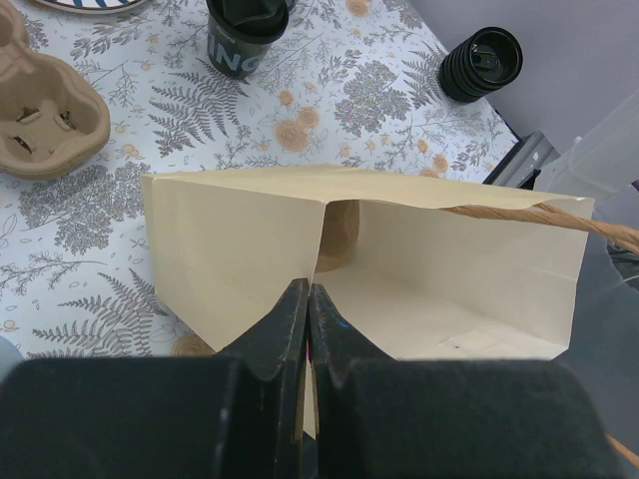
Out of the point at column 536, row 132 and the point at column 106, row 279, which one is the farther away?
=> point at column 536, row 132
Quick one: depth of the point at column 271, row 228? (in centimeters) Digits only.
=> 17
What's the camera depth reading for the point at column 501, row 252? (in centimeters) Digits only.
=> 29
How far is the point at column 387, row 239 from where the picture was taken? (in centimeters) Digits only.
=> 40
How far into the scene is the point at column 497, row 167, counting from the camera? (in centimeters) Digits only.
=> 66
